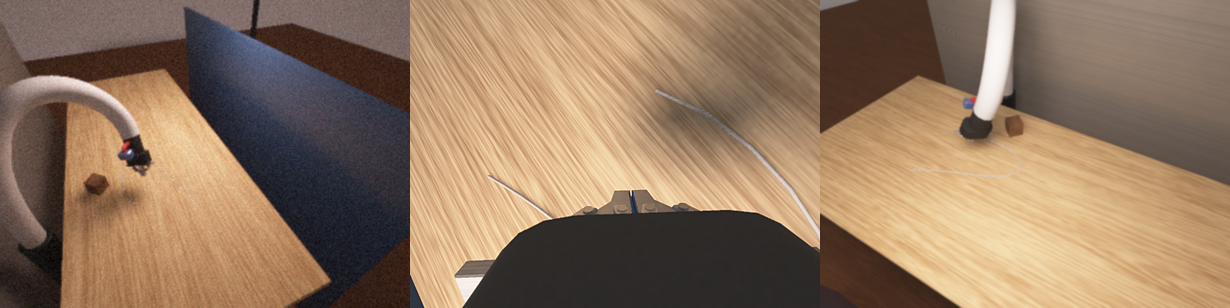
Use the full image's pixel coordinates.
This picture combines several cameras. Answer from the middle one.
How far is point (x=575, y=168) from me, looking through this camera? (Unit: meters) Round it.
0.19

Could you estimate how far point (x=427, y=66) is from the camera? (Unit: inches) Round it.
10

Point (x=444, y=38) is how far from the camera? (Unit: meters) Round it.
0.25

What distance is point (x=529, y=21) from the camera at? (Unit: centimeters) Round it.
20

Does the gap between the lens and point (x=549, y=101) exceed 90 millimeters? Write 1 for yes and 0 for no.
1

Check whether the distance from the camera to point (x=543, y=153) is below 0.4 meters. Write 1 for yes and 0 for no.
1

